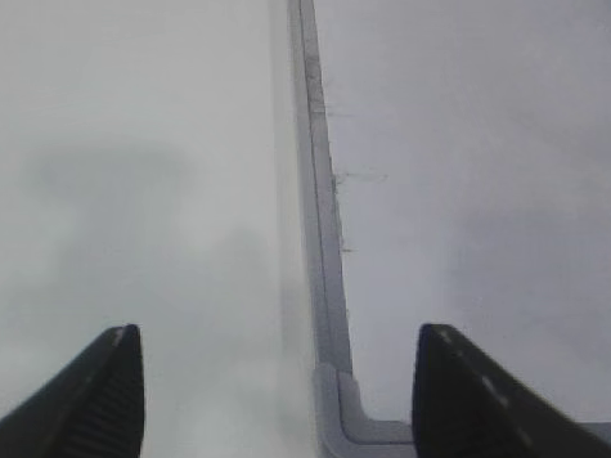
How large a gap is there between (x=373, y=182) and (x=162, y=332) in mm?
140

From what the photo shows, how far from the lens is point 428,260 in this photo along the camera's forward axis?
1.072 ft

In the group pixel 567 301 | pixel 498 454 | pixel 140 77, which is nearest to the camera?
pixel 498 454

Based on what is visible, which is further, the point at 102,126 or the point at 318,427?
the point at 102,126

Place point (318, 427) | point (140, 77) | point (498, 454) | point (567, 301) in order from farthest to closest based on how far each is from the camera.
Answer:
1. point (140, 77)
2. point (567, 301)
3. point (318, 427)
4. point (498, 454)

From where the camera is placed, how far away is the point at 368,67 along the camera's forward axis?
40.2cm

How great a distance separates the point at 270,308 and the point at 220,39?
19.7 cm

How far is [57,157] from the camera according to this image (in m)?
0.352

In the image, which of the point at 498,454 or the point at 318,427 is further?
the point at 318,427

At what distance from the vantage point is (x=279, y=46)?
0.412 metres

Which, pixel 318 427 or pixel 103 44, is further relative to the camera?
pixel 103 44

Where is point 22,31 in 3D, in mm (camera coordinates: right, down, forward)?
(-186, -130, 404)

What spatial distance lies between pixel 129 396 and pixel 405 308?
217mm

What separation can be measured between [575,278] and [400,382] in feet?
0.359

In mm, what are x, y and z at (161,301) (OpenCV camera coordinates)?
(-71, 36, 308)

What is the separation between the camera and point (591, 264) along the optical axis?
0.334 m

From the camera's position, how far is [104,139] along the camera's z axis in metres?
0.361

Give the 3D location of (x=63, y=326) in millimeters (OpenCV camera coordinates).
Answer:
(-115, 46, 298)

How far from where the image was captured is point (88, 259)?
1.044ft

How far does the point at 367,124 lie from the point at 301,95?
0.149 ft

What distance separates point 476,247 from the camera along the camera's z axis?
33.4cm

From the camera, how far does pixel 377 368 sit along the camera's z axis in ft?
0.953

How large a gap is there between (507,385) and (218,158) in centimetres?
28.2
